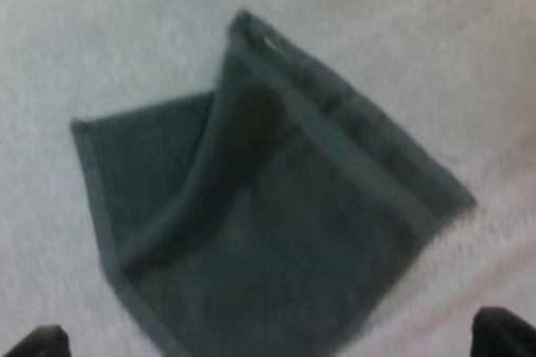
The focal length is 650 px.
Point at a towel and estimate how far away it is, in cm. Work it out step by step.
Location: (270, 199)
Edge pixels: (130, 314), (348, 85)
Apparent size = √((348 - 130)² + (314 - 85)²) = 316 px
Physical size ≈ 24.8 cm
Distance from the camera = focal length × physical size / apparent size = 650 × 24.8 / 316 = 51.0 cm
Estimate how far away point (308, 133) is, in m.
0.51
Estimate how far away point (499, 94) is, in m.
0.56
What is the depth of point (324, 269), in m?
0.46
